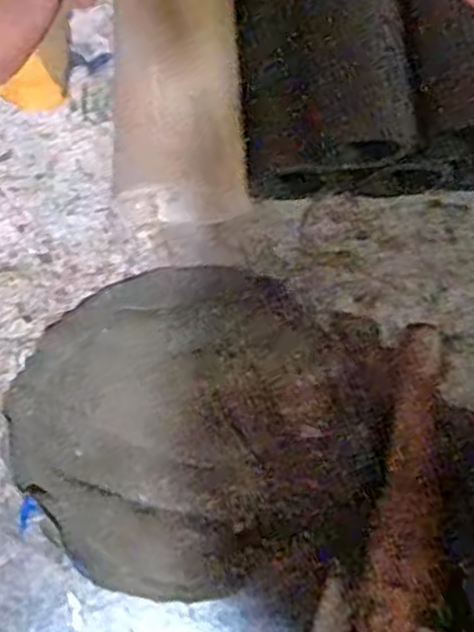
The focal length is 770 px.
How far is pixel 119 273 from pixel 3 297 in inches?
2.62

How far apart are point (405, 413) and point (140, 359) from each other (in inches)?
5.39

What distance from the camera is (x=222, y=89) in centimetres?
40.1

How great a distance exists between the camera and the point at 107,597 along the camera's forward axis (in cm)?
39.0

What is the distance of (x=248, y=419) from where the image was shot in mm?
403

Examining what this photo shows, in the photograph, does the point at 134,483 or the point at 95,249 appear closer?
the point at 134,483

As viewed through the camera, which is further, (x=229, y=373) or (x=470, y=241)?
(x=470, y=241)

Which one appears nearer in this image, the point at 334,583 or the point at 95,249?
the point at 334,583

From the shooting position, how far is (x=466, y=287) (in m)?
0.452

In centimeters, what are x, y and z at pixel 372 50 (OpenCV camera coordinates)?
(8.0, -15.8, 45.5)

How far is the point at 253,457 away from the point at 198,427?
3.1 cm

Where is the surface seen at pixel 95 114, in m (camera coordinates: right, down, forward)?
(-0.086, -0.123, 0.459)

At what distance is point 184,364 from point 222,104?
0.138 m

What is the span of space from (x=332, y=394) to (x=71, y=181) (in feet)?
0.631

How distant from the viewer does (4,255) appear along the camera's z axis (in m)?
0.433

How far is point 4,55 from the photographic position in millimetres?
404

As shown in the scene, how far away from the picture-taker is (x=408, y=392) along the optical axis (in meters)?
0.408

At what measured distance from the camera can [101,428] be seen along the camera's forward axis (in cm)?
39.7

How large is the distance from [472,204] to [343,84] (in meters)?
0.103

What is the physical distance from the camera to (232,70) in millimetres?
413

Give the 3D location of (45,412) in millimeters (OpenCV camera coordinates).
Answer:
(-99, 49, 396)
